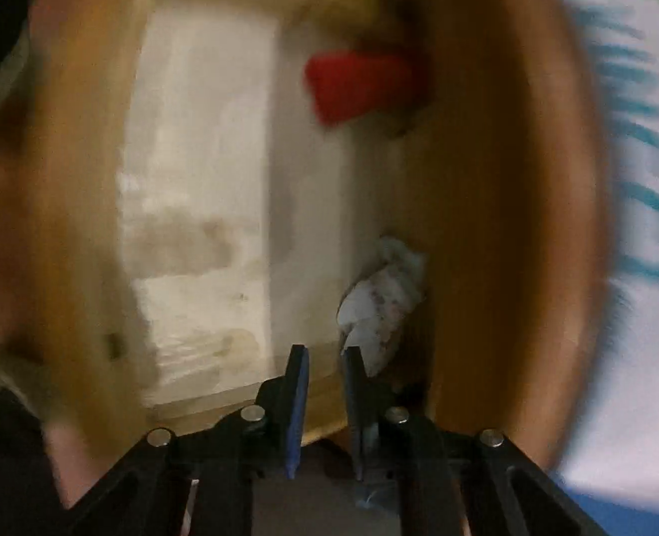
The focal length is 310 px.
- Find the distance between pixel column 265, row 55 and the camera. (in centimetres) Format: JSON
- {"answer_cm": 20.6}
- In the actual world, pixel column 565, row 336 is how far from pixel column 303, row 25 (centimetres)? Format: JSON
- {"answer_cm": 27.9}
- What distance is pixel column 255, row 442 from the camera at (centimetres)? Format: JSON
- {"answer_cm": 7.2}
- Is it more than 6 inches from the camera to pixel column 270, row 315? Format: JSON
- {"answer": true}
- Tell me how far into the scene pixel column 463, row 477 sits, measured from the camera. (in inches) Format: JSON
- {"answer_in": 2.5}
